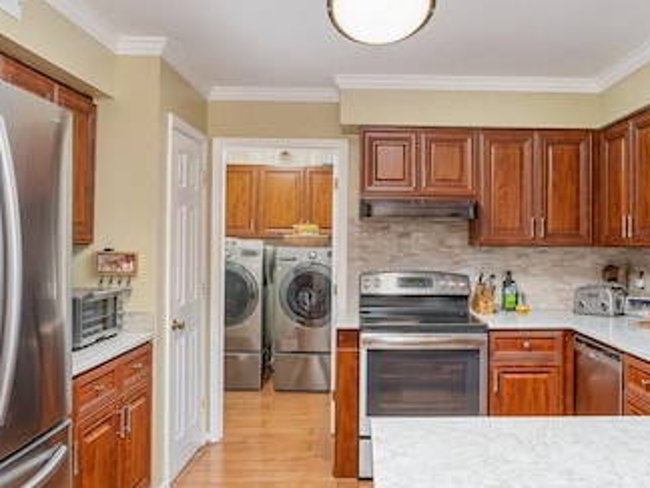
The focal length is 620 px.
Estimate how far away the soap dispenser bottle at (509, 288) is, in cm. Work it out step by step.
Opposite edges: (509, 269), (509, 311)
True span ≈ 27.8 cm
Span in the image = 311 - 269 = 42 px
Distance = focal length · true span / span in the image = 620 · 27.8 / 42 = 410.4 cm
